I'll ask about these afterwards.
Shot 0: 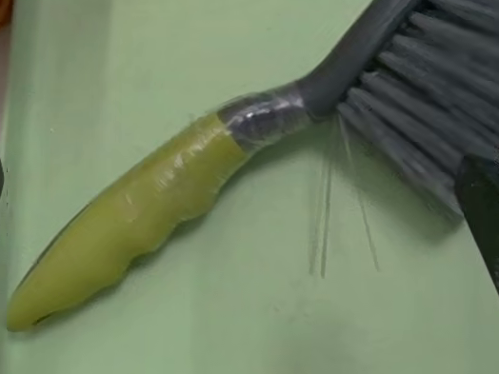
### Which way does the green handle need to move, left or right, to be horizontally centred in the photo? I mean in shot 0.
Right.

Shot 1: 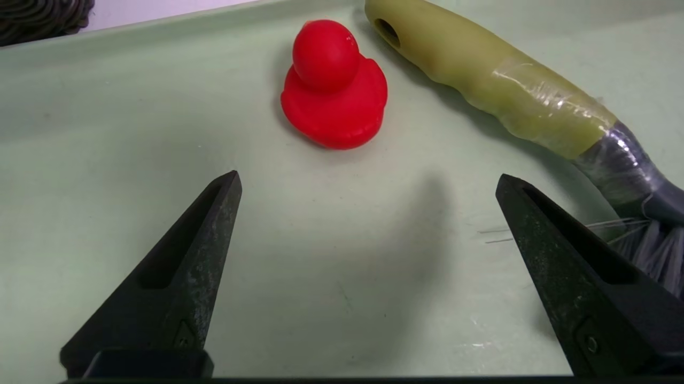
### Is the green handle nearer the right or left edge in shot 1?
Right.

